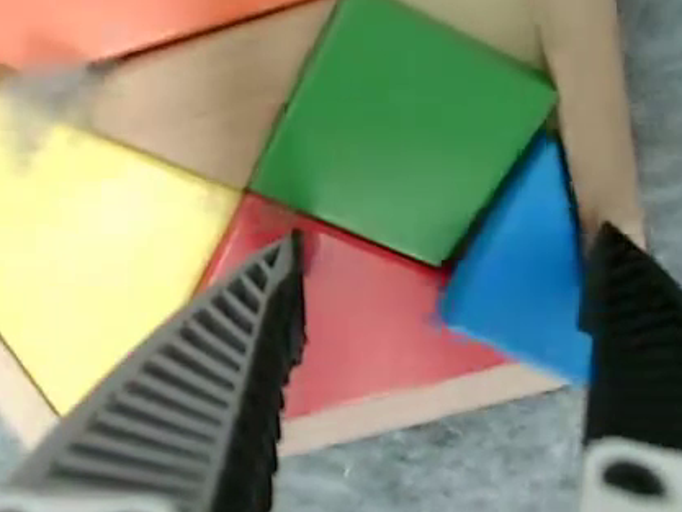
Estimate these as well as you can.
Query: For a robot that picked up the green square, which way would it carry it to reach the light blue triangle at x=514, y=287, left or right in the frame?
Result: right
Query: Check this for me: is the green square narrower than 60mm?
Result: yes
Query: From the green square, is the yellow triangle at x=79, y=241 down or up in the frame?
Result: down
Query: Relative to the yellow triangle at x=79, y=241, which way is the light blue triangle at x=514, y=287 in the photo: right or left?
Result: right
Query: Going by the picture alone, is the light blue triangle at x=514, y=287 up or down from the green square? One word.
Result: down
